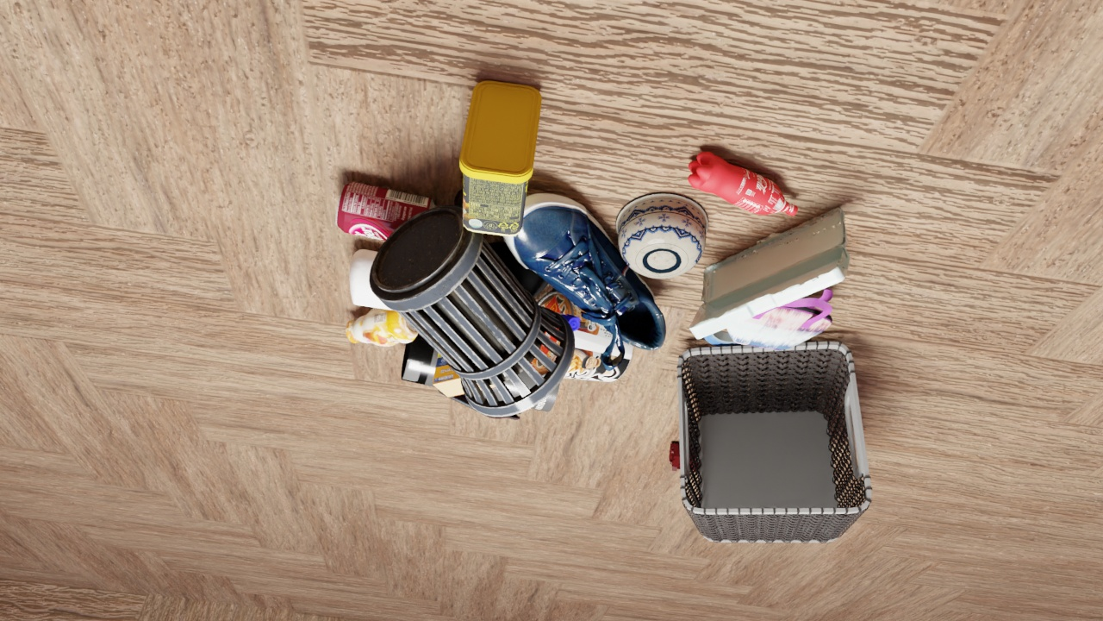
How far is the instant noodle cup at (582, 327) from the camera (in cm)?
113.2
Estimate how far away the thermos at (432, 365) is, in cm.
123.5
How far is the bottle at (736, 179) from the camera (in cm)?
90.3
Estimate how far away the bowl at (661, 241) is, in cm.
97.5
